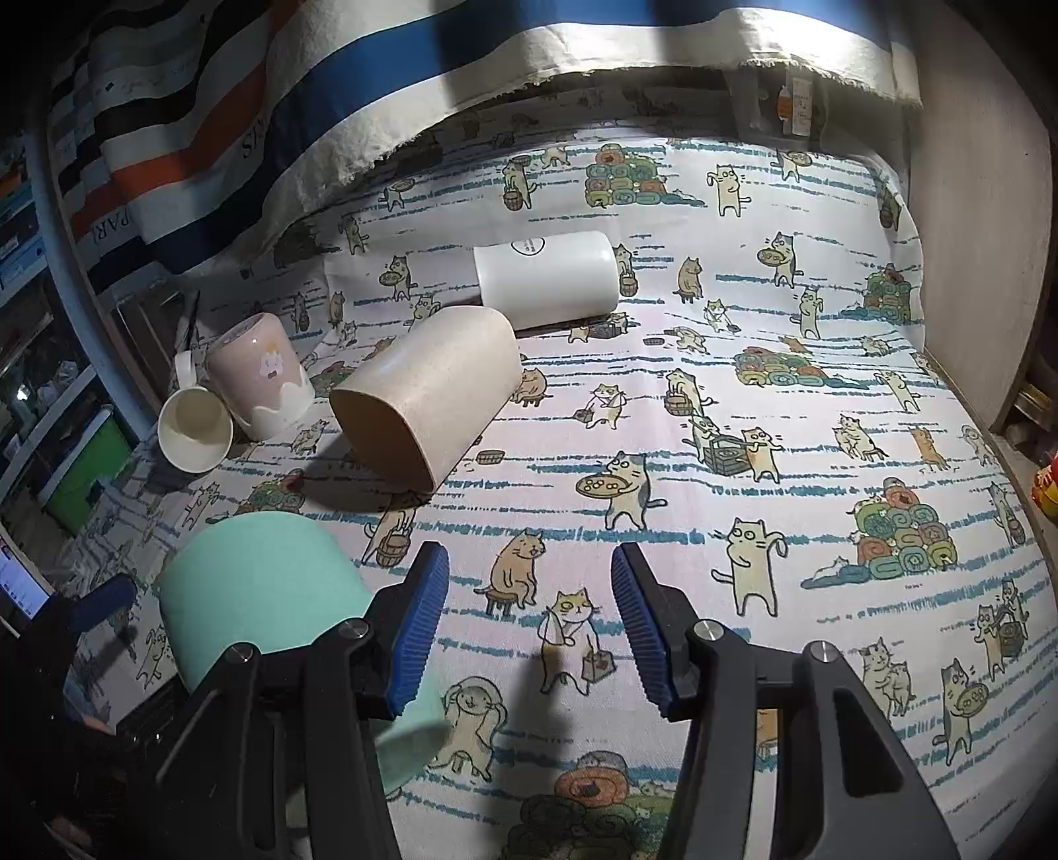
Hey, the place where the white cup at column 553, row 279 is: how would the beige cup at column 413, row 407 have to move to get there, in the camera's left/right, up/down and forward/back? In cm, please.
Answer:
7.3 to the right; 11.1 up; 11.0 forward
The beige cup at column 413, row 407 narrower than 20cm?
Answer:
yes
